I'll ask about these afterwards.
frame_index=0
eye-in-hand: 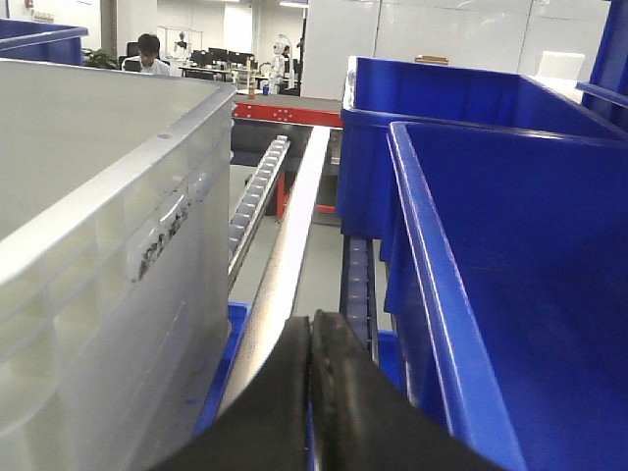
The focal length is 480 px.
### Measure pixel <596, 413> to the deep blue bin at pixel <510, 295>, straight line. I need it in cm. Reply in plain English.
About 17.6 centimeters apart.

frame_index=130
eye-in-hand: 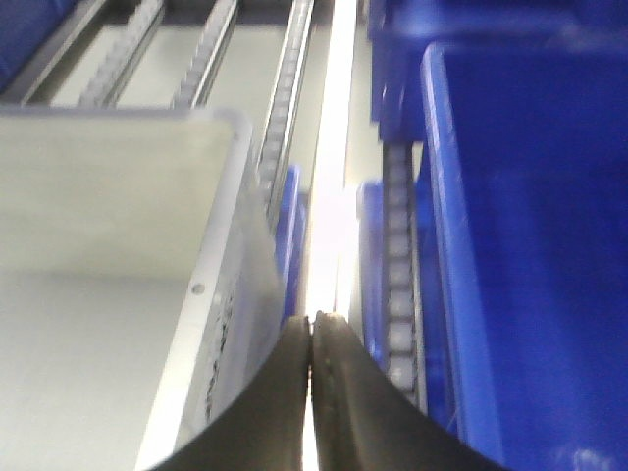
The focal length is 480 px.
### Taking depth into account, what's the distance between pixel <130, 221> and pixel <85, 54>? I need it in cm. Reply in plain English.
I get 52.3 centimeters.

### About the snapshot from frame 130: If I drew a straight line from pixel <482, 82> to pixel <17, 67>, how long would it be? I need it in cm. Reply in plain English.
My estimate is 69.8 centimeters.

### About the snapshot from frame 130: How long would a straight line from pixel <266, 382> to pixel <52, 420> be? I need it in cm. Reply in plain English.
The distance is about 42.1 centimeters.

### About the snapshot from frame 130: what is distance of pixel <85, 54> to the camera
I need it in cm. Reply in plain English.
I'd estimate 81.0 centimeters.

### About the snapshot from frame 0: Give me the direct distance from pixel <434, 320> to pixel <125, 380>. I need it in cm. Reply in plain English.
Best guess: 14.3 centimeters.

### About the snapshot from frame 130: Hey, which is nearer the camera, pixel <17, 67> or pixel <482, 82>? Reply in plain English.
It looks like pixel <482, 82> is nearer.

